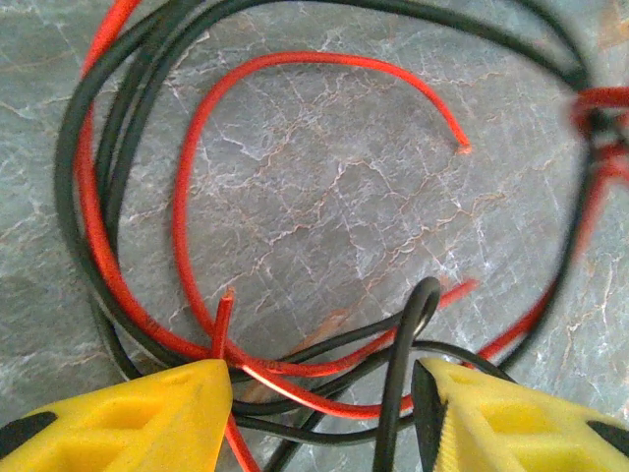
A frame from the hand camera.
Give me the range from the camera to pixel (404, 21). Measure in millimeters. I'd say 158 millimeters.
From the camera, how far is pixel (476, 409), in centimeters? That's 6.7 centimeters.
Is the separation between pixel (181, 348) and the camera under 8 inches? yes
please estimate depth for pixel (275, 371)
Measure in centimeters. 10.9 centimeters from the camera.
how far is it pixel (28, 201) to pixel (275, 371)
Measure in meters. They're about 0.073 meters apart.
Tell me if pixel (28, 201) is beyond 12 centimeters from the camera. no
